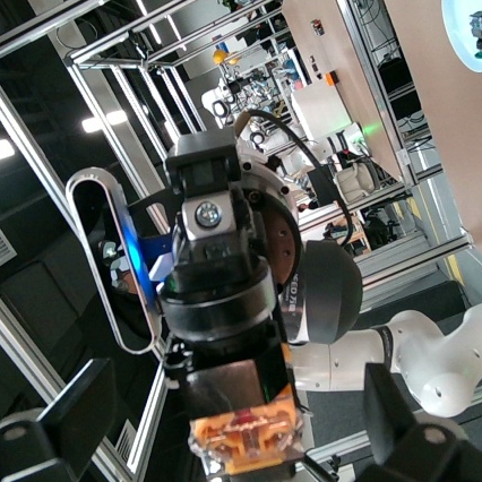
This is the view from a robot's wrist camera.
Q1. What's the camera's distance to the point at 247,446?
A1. Around 23.4 cm.

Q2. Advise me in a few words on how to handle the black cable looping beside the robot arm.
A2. Avoid snagging or pulling it.

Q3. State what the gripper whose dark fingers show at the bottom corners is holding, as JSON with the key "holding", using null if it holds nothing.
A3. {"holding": null}

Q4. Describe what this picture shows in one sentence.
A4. A robot arm with a dark wrist assembly and an orange part at its end is seen up close in a workspace with metal framing, with a white robot arm and tables in the background.

